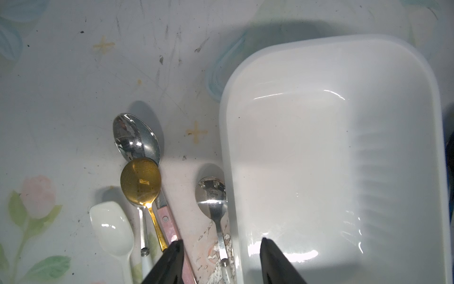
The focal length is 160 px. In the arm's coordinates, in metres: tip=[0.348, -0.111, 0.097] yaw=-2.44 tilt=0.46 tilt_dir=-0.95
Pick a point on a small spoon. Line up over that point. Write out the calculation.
Small spoon: pixel (213, 194)
Where the gripper would land: (220, 201)
Gap right in the picture ≈ -0.008 m
Gap up in the picture ≈ 0.007 m
Picture right, in the arm's axes = (cos(yaw), sin(yaw)) = (cos(-2.44), sin(-2.44)) = (-0.764, -0.645)
Picture up, in the arm's axes = (-sin(yaw), cos(yaw)) = (0.645, -0.764)
Move = gap right * picture right + gap up * picture up = -0.008 * (-0.764, -0.645) + 0.007 * (0.645, -0.764) = (0.011, 0.000) m
Goal = tip + move = (0.348, -0.111) + (0.011, 0.000) = (0.359, -0.111) m
Distance to move = sqrt(0.011^2 + 0.000^2) = 0.011 m
Lined up already (within 0.02 m)? 0.011 < 0.02, so yes
